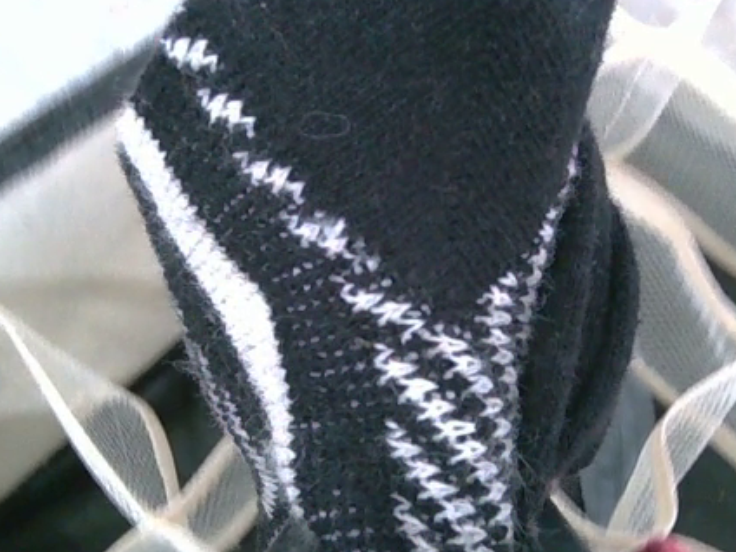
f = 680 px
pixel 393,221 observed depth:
0.061 metres.
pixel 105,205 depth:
0.177 metres.
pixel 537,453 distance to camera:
0.069 metres.
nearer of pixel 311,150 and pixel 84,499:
Pixel 311,150.
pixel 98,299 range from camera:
0.200 metres.
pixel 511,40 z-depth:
0.061 metres.
